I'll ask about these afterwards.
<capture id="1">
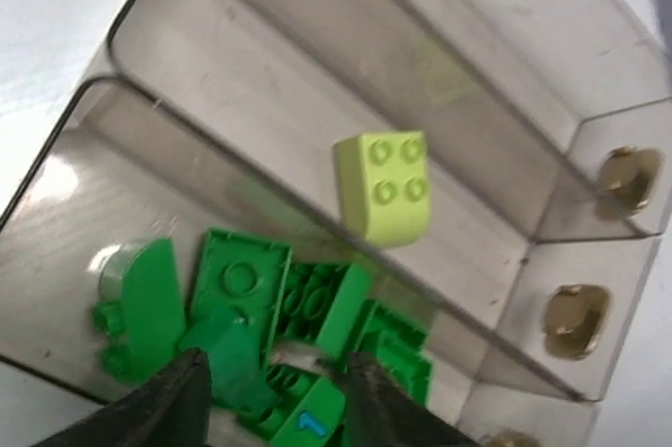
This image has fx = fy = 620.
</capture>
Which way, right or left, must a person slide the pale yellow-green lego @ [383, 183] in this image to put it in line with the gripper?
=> left
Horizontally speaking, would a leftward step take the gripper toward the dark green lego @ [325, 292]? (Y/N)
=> N
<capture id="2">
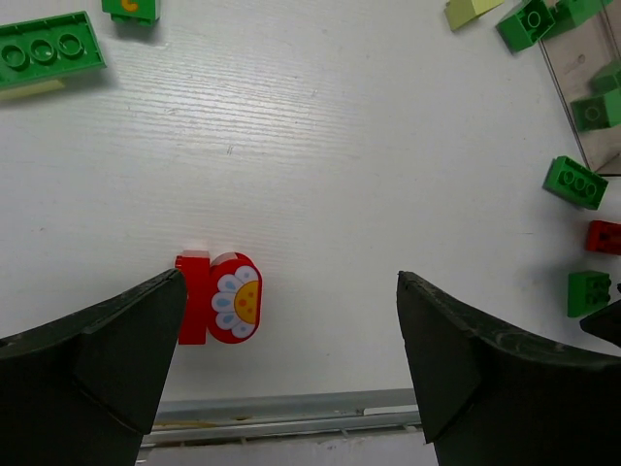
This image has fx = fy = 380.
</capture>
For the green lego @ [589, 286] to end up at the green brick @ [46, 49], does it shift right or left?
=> left
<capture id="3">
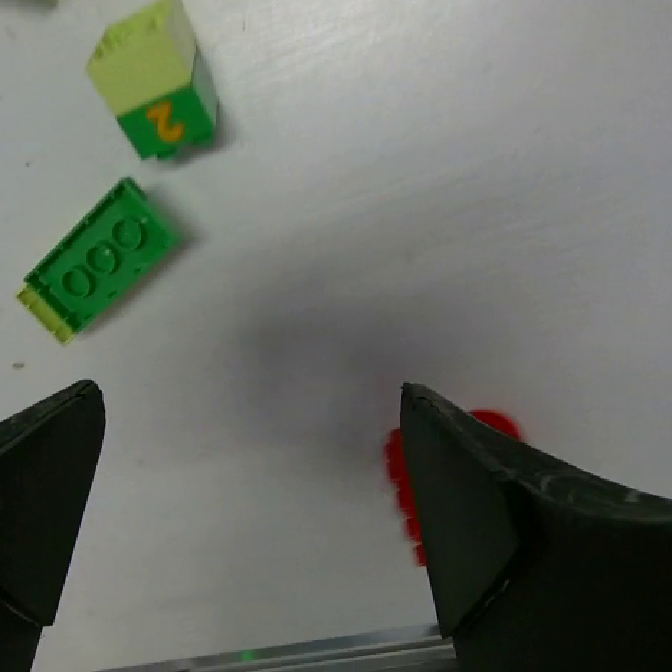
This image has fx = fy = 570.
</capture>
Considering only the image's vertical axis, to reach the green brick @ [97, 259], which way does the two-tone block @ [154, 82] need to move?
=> down
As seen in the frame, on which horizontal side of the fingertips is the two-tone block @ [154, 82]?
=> left
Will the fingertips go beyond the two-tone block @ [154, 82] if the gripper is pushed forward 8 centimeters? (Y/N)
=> N
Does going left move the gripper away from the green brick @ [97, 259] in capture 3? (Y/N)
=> N
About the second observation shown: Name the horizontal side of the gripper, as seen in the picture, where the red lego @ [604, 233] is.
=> right
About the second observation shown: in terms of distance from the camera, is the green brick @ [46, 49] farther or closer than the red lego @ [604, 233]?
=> closer
